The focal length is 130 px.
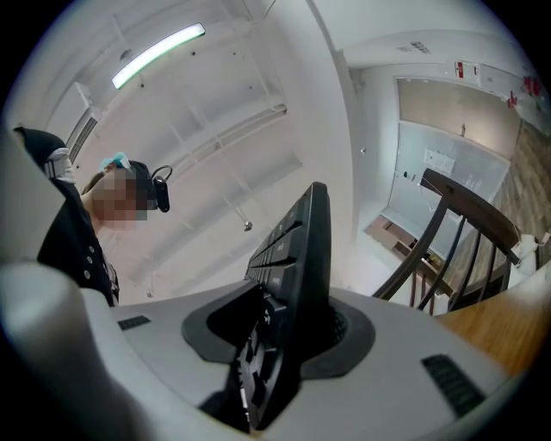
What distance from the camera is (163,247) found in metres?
2.535

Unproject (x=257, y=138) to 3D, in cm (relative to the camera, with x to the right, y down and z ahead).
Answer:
(-38.2, -156.3, 227.8)

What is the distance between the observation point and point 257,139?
7.503 feet

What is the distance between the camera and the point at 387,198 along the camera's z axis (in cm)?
311.6

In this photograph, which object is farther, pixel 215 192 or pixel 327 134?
pixel 215 192

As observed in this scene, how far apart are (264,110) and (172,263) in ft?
13.472

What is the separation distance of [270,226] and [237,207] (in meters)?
1.045

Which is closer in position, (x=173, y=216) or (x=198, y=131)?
(x=198, y=131)

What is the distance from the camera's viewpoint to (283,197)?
316.6 cm

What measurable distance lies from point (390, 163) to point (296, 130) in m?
2.347

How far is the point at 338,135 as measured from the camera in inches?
59.55

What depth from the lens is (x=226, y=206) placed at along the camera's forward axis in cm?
275.4

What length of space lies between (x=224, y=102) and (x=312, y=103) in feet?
4.725

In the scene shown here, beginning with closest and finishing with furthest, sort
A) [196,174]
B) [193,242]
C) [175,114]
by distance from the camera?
[175,114], [196,174], [193,242]

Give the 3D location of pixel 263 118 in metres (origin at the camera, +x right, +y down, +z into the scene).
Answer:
(-0.269, -1.855, 2.054)

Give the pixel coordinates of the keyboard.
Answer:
(293, 276)

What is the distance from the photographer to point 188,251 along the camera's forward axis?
2852 mm

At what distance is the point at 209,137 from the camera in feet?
6.149
